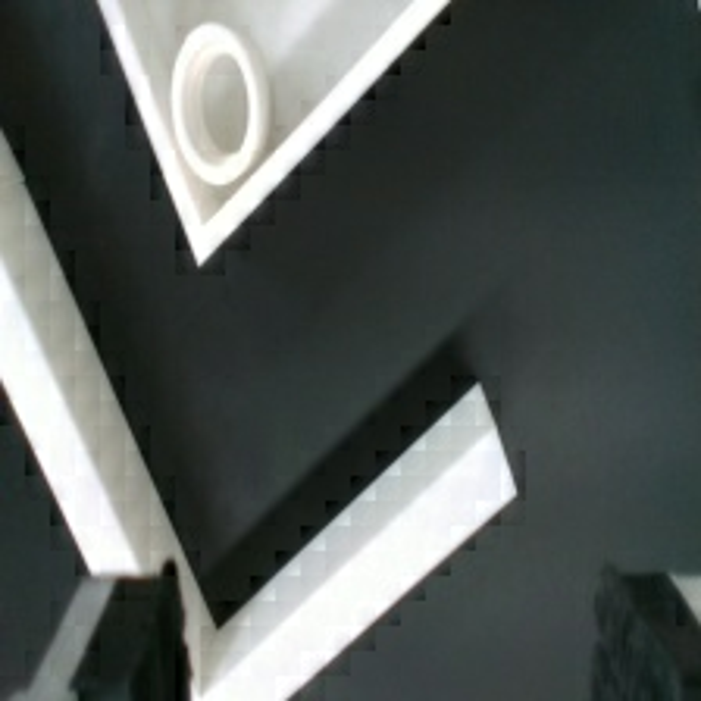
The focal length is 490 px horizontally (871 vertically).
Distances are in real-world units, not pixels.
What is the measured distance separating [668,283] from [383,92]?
0.14 m

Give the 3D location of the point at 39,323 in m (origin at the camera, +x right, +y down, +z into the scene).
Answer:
(-0.130, -0.005, 0.204)

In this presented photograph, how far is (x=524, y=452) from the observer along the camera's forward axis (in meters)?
0.24

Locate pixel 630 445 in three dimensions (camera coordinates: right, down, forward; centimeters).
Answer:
(13.2, 2.7, 23.8)

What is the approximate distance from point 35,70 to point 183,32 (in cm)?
6.5

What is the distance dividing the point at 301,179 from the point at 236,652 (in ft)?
0.42

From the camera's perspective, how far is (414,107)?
0.21m

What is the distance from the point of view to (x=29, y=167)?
21.9 centimetres

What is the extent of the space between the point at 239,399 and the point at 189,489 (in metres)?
0.04

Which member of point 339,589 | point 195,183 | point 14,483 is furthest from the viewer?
point 14,483

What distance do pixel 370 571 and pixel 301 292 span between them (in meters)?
0.08

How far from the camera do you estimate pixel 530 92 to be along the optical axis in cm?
21.2

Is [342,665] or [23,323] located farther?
[342,665]

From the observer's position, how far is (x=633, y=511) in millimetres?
244

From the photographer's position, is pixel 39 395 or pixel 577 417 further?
pixel 577 417

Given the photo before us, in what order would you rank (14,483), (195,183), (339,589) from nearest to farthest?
(195,183) → (339,589) → (14,483)

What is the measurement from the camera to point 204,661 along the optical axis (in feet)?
0.77

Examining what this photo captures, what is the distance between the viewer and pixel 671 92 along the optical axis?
8.32 inches

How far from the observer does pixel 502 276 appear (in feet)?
0.74

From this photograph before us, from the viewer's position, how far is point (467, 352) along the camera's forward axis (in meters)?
0.23

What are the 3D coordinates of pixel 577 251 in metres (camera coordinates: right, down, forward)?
(0.100, -0.024, 0.223)

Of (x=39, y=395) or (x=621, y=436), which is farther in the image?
(x=621, y=436)

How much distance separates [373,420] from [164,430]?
0.10m
